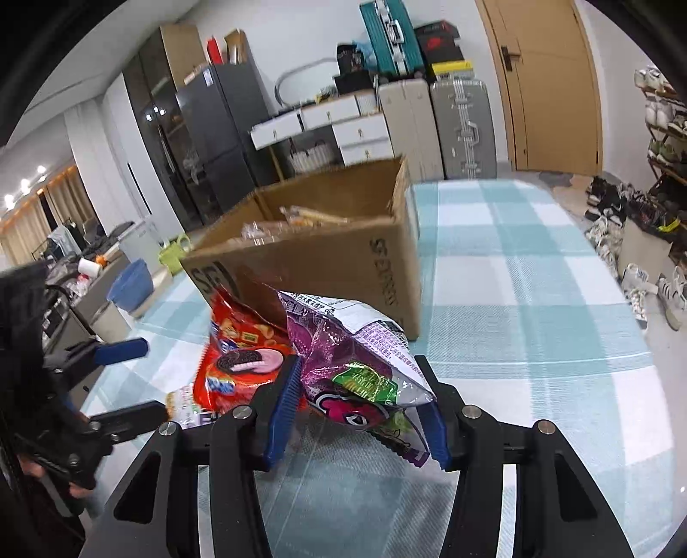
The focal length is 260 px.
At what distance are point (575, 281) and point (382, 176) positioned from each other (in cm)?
27.3

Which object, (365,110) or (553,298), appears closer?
(553,298)

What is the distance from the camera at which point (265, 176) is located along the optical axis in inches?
97.02

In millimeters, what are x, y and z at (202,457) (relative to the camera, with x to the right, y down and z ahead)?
(-49, 51, 62)

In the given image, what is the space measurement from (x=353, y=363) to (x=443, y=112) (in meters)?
1.990

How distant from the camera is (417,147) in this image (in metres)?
1.696

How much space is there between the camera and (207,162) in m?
2.335

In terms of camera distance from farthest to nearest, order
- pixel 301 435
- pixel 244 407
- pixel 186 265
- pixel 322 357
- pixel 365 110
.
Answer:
pixel 365 110 → pixel 186 265 → pixel 301 435 → pixel 322 357 → pixel 244 407

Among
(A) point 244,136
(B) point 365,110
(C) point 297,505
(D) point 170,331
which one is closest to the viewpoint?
(C) point 297,505

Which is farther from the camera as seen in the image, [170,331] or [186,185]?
[186,185]

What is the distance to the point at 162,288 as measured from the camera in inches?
26.60

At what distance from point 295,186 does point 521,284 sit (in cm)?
31.9

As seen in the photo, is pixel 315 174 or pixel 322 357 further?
pixel 315 174

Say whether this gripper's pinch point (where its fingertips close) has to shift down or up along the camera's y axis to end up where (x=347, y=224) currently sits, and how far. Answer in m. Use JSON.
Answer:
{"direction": "up", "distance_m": 0.084}

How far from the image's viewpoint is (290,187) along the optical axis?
347 millimetres

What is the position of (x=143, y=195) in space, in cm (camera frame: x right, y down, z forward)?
(-316.4, -152.0, 274.9)

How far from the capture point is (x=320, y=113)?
168.6cm

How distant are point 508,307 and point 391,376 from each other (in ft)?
0.656

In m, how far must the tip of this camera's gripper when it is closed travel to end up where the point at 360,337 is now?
0.038

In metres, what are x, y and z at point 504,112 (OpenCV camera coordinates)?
(1.531, -1.909, 1.895)

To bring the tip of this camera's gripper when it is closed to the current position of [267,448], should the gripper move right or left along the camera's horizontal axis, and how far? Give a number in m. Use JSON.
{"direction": "left", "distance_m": 0.027}

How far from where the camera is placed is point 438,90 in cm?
134.9

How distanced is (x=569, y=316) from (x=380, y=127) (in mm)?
1944

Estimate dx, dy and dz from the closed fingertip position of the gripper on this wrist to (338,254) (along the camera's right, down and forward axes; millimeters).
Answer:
(-14, -66, 55)

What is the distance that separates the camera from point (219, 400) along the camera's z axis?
14.0 centimetres

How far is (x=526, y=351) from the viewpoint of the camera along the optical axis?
19.0 cm

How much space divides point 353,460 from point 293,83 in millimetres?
3061
